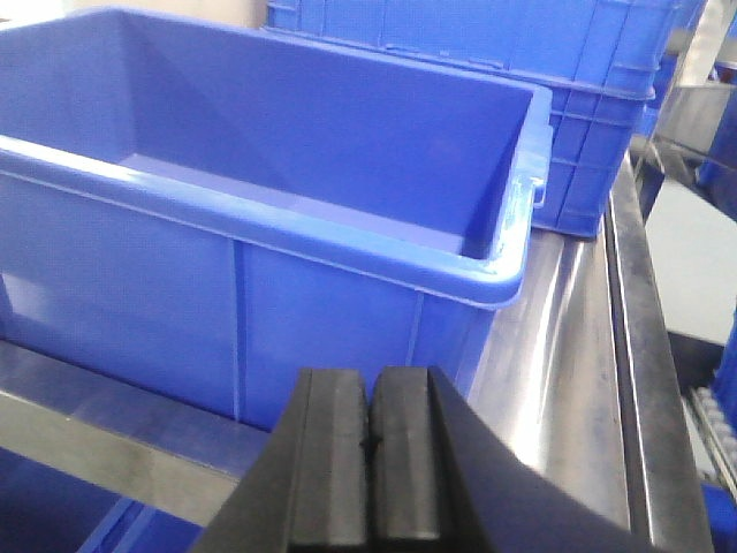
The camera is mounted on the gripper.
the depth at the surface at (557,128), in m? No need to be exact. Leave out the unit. 0.61
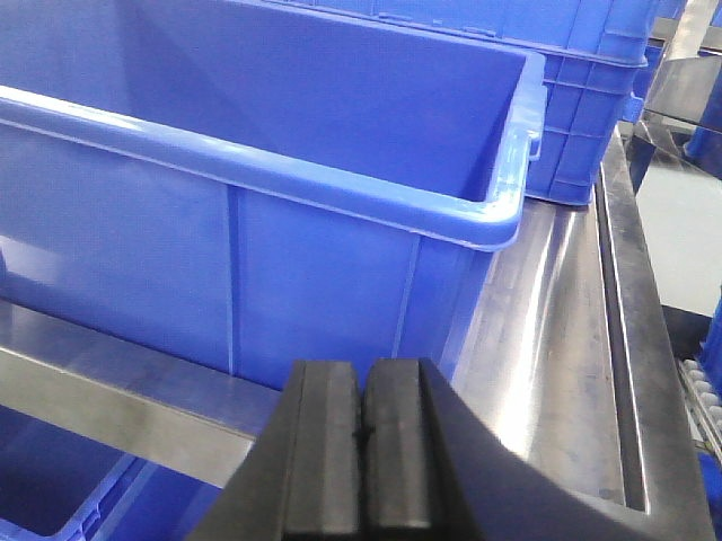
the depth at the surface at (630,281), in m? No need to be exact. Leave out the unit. 0.50
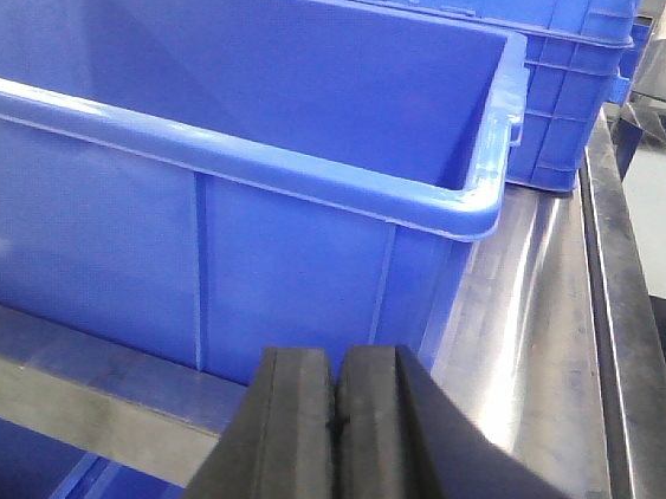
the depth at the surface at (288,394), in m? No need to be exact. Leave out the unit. 0.10
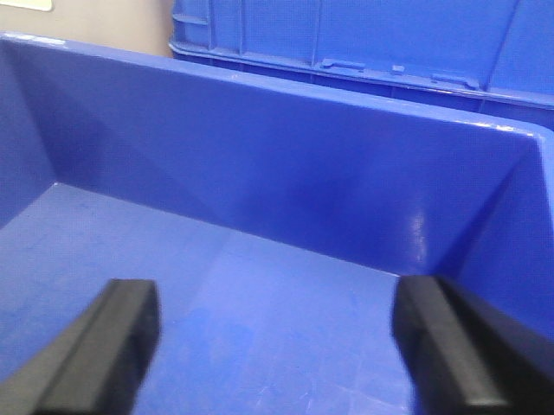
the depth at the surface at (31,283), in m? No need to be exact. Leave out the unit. 0.40
